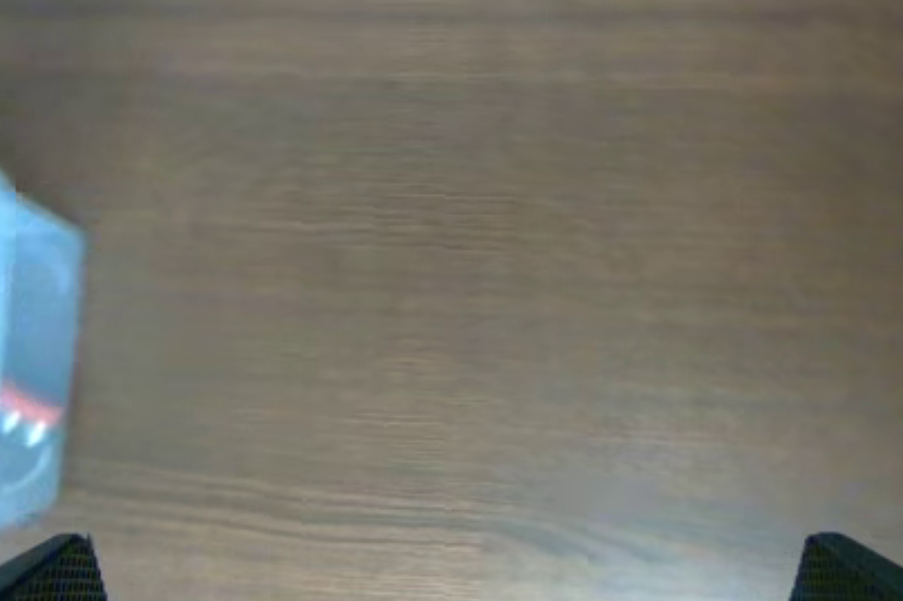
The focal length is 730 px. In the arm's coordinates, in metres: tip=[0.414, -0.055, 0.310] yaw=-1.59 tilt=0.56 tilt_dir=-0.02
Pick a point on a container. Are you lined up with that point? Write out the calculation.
Container: at (21, 385)
Going straight down, the gripper lands at: (441, 444)
Gap right in the picture ≈ -0.213 m
Gap up in the picture ≈ 0.031 m
Picture right, in the arm's axes = (cos(yaw), sin(yaw)) = (cos(-1.59), sin(-1.59)) = (-0.019, -1.000)
Picture up, in the arm's axes = (-sin(yaw), cos(yaw)) = (1.000, -0.019)
Move = gap right × picture right + gap up × picture up = -0.213 × (-0.019, -1.000) + 0.031 × (1.000, -0.019) = (0.035, 0.212) m
Target = tip + move = (0.414, -0.055) + (0.035, 0.212) = (0.449, 0.157) m
Distance to move = √(0.035² + 0.212²) = 0.215 m
Lined up (within 0.02 m)? 0.215 ≥ 0.02, so no
